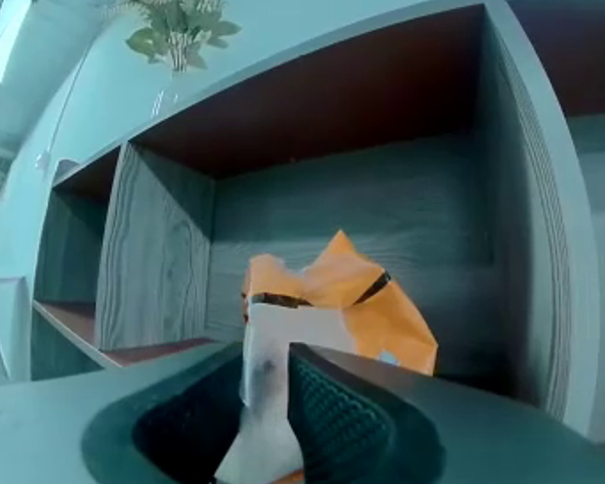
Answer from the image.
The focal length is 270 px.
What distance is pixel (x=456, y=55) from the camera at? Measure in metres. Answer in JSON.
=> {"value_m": 0.130}
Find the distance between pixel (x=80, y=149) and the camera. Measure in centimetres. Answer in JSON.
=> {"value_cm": 68.9}
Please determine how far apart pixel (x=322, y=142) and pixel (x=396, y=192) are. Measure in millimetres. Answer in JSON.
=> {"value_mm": 83}
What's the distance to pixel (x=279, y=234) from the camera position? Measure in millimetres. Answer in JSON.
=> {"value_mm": 284}
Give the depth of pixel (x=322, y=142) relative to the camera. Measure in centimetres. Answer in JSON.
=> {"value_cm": 24.4}
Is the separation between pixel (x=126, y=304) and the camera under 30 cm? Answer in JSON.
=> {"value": true}
